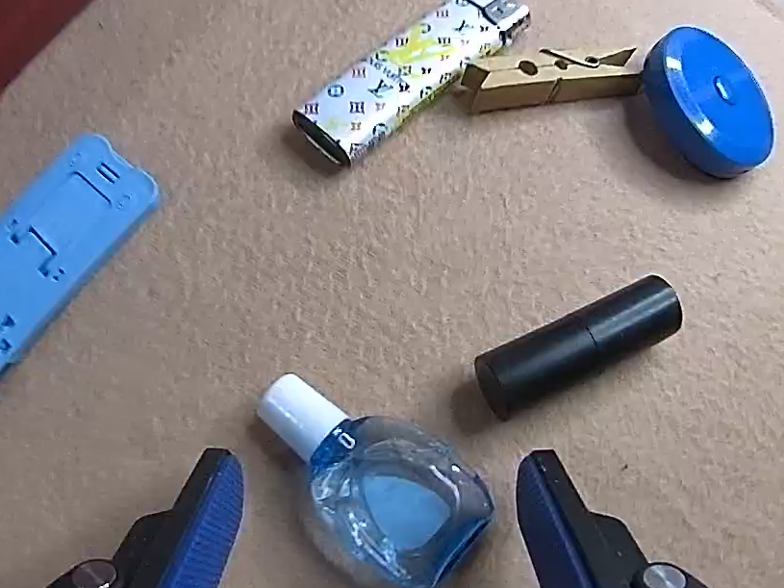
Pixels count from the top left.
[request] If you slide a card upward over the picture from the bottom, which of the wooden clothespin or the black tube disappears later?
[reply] the wooden clothespin
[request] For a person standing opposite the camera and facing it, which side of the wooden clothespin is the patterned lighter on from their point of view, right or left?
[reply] right
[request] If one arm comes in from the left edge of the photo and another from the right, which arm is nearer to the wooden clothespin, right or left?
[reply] right
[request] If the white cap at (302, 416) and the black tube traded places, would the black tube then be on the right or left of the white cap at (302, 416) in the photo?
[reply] left
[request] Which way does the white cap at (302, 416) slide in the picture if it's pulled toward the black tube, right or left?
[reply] right
